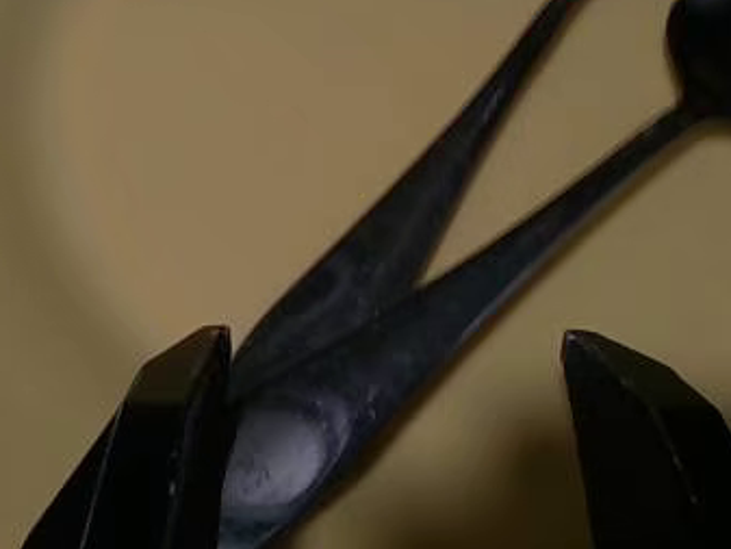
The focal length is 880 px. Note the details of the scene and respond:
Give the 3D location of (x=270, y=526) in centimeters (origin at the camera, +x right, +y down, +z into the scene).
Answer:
(-1.1, 2.9, 10.5)

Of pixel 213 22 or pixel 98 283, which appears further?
pixel 213 22

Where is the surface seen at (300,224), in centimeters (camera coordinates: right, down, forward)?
(-1.0, -0.8, 13.9)

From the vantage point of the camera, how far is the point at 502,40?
16.2 centimetres

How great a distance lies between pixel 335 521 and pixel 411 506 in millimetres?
10

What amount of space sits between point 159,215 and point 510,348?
58 mm

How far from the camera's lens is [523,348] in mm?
134

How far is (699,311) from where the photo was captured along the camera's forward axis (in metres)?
0.141

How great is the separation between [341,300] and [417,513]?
0.098 ft

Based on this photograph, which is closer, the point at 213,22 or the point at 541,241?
the point at 541,241

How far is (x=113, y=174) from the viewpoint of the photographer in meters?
0.140

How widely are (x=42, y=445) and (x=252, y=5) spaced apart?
8.7 centimetres

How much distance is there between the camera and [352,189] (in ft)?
0.467

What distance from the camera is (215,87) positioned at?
150mm

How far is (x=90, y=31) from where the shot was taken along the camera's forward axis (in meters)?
0.151

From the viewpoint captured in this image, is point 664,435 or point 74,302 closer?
point 664,435

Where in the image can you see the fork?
[497, 116]

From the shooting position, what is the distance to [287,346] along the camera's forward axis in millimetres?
119
